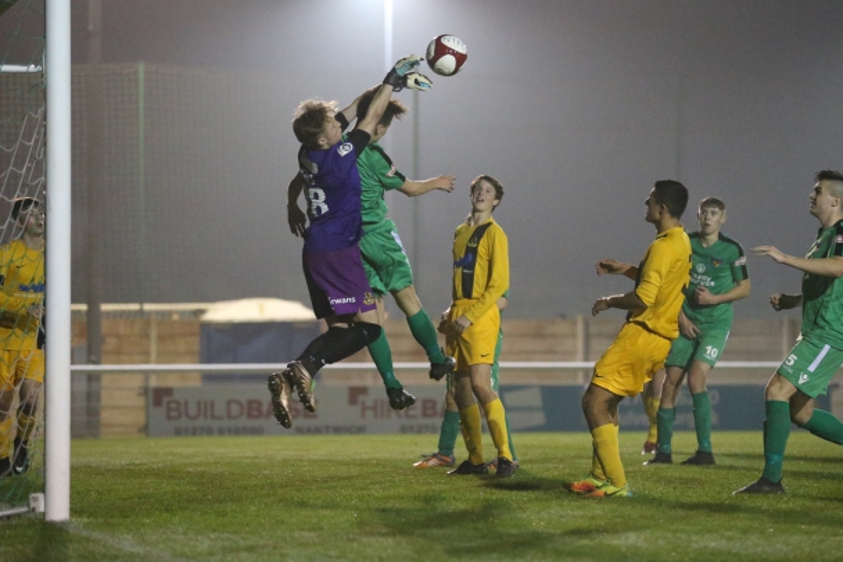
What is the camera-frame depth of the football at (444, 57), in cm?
1446.9
